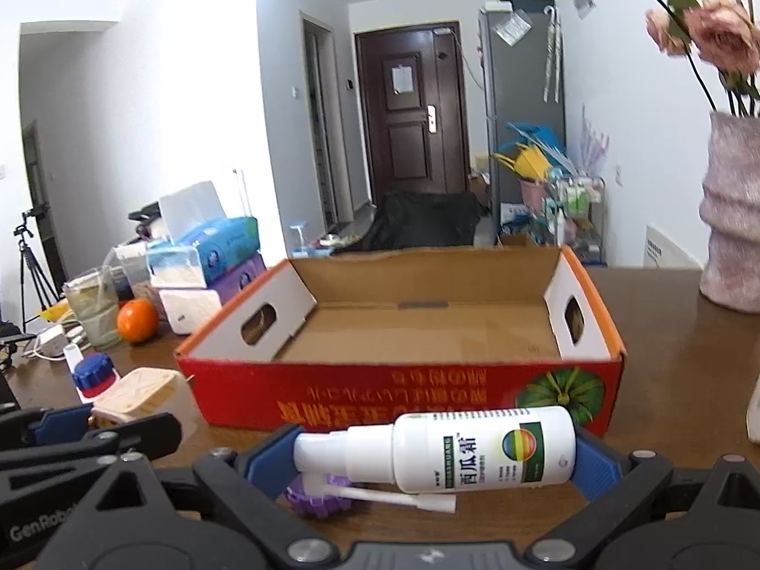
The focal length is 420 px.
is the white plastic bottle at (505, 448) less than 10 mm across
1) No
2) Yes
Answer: 1)
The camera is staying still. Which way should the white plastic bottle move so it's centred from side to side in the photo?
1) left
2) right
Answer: 1)
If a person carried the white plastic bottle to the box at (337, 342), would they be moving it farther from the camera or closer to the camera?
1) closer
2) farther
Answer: 2)
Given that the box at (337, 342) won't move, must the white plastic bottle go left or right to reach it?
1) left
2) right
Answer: 1)
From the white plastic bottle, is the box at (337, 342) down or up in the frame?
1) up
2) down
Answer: 1)
